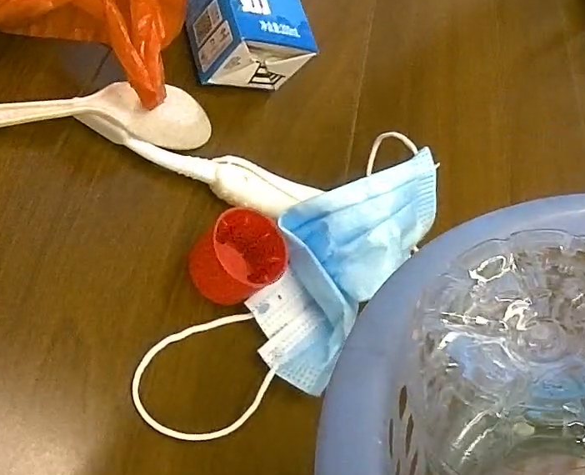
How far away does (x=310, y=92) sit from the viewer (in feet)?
1.388

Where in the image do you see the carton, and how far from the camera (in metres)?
(241, 2), 0.330 metres

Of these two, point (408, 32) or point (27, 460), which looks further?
point (408, 32)

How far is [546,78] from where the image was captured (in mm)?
693

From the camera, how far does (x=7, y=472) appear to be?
0.666 ft

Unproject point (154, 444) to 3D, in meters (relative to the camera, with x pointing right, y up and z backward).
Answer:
(-0.056, -0.081, -0.241)

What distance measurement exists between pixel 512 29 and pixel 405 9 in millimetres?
206

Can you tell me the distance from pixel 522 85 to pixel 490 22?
0.277 ft

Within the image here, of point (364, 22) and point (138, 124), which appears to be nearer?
point (138, 124)

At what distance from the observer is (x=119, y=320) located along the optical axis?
0.861 ft

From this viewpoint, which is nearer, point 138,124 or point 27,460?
point 27,460

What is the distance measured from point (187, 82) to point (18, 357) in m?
0.189

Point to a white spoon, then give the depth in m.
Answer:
[36,115], 0.280 m

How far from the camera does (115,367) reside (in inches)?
9.84

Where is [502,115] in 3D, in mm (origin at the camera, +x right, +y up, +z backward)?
(195, 123, -580)

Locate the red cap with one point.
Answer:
(237, 257)

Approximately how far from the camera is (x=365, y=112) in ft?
1.481

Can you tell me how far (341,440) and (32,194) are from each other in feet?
0.710

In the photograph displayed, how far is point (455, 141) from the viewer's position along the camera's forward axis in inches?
20.03

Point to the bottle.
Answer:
(546,362)

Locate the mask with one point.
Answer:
(361, 244)

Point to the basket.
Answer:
(361, 362)

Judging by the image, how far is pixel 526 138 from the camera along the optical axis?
593 millimetres
